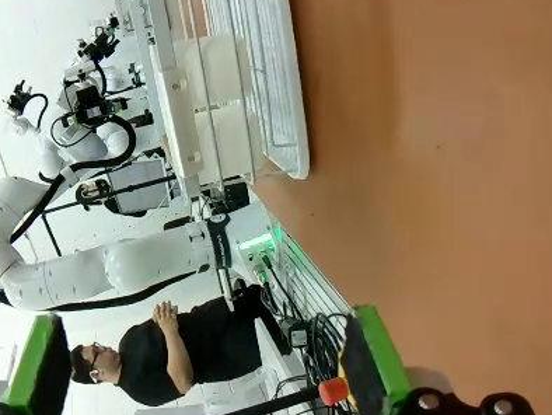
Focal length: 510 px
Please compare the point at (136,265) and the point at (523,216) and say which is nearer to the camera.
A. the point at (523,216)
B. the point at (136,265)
A.
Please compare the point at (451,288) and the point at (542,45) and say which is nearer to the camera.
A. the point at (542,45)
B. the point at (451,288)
A.
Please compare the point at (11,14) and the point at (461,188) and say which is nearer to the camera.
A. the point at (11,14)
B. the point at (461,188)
B.
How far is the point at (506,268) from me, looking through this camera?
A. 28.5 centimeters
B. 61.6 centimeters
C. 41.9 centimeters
A.
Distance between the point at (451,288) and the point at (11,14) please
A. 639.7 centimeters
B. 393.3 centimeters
B.
